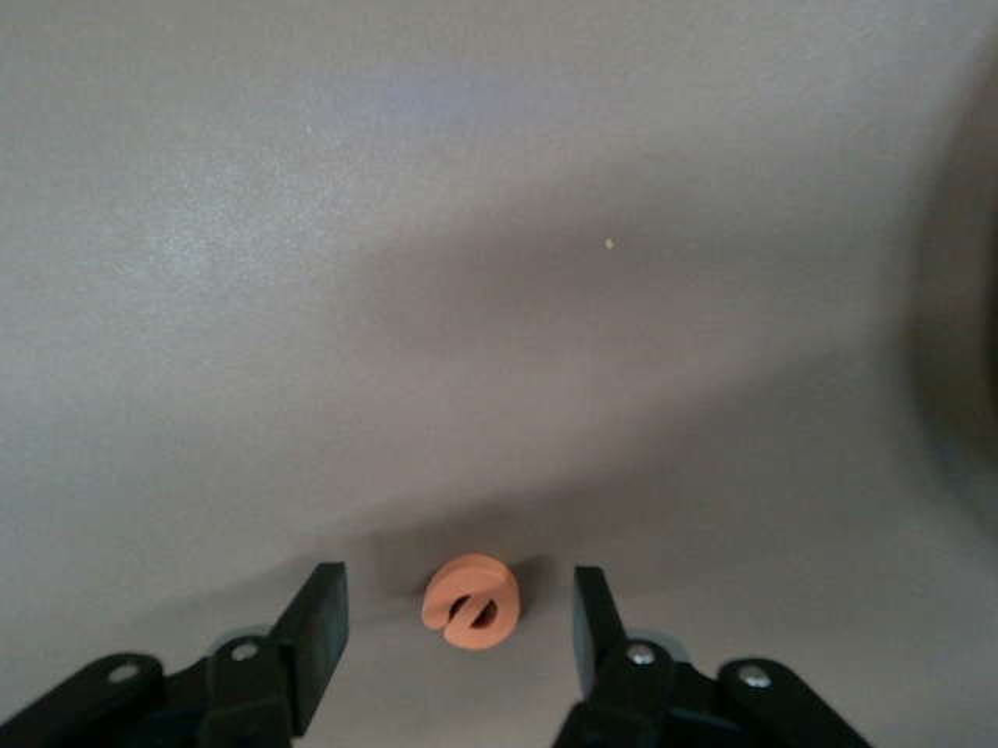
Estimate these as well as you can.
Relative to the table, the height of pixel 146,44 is 0.0 cm.
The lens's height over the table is 15.4 cm.
